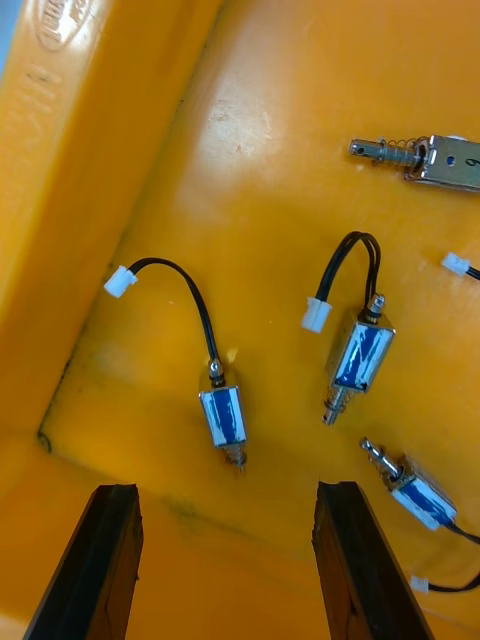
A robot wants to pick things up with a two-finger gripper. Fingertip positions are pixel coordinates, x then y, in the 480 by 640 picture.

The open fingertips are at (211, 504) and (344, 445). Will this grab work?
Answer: No

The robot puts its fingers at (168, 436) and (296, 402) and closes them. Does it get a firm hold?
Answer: Yes

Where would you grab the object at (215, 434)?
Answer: [[186, 423], [273, 403]]

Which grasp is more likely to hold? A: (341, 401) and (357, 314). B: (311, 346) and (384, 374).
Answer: B

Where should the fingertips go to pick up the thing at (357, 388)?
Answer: [[304, 344], [392, 374]]

